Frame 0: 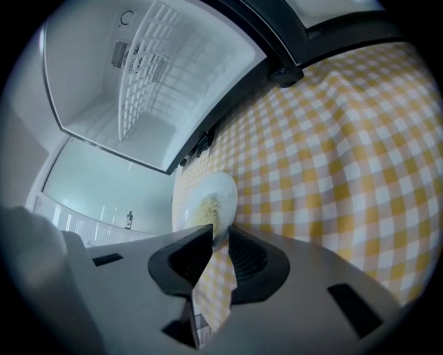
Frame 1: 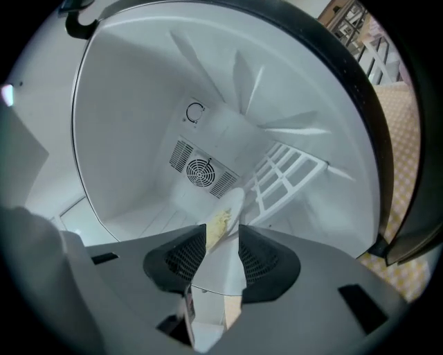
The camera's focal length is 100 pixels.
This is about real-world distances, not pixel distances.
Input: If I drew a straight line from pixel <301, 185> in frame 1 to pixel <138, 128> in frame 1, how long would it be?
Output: 0.246 m
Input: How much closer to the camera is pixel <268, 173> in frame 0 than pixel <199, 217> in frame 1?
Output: 0.257 m
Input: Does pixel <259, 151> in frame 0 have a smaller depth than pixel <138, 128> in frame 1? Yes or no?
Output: yes
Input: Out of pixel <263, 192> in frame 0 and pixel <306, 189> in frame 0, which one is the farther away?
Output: pixel <263, 192> in frame 0
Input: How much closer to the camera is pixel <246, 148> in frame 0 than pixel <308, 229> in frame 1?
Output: 0.040 m
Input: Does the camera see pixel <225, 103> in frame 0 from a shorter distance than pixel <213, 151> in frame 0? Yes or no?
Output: yes
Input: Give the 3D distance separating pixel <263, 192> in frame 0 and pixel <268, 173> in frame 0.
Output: 0.019 m
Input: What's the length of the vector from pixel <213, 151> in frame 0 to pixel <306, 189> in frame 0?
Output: 0.177 m
